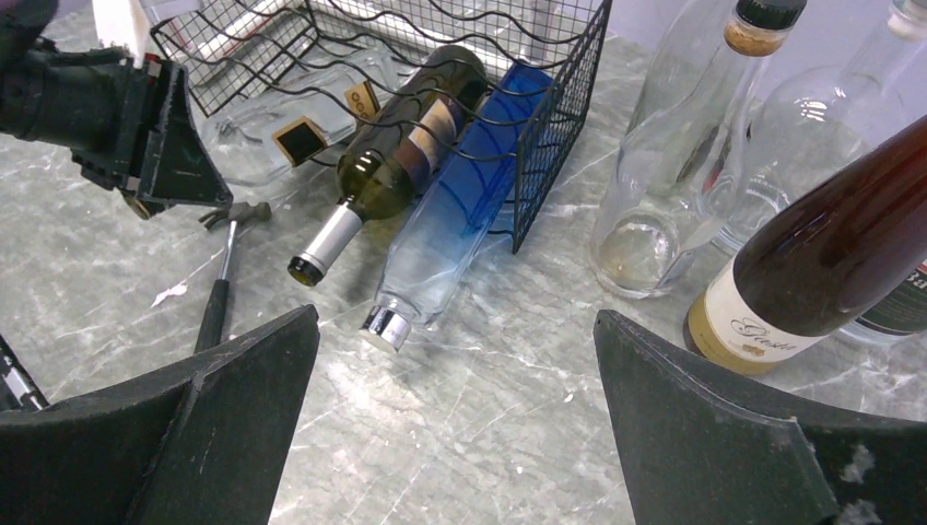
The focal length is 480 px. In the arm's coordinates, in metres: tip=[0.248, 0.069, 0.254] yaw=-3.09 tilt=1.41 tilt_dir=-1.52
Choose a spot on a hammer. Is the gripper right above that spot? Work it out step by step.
Hammer: at (236, 218)
Spot straight below the gripper: (473, 450)
Error right in the image: about -0.231 m
Error up in the image: about 0.213 m
Image right, in the arm's axes = (cos(yaw), sin(yaw)) = (cos(-3.09), sin(-3.09)) = (-0.999, -0.052)
Image up, in the arm's axes = (-sin(yaw), cos(yaw)) = (0.052, -0.999)
Move = error right * image right + error up * image up = -0.231 * (-0.999, -0.052) + 0.213 * (0.052, -0.999) = (0.242, -0.201) m
Goal = tip + move = (0.248, 0.069) + (0.242, -0.201) = (0.490, -0.132) m
Distance to move = sqrt(0.242^2 + (-0.201)^2) = 0.315 m
Lined up (within 0.02 m)? 0.315 >= 0.02, so no
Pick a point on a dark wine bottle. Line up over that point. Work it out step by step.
Dark wine bottle: at (839, 248)
Spot straight below the gripper: (473, 450)
Error right in the image: about 0.197 m
Error up in the image: about 0.071 m
Image right, in the arm's axes = (cos(yaw), sin(yaw)) = (cos(-3.09), sin(-3.09)) = (-0.999, -0.052)
Image up, in the arm's axes = (-sin(yaw), cos(yaw)) = (0.052, -0.999)
Move = error right * image right + error up * image up = 0.197 * (-0.999, -0.052) + 0.071 * (0.052, -0.999) = (-0.193, -0.081) m
Goal = tip + move = (0.248, 0.069) + (-0.193, -0.081) = (0.055, -0.012) m
Distance to move = sqrt((-0.193)^2 + (-0.081)^2) = 0.209 m
Lined up to begin with (within 0.02 m)? 0.209 >= 0.02, so no
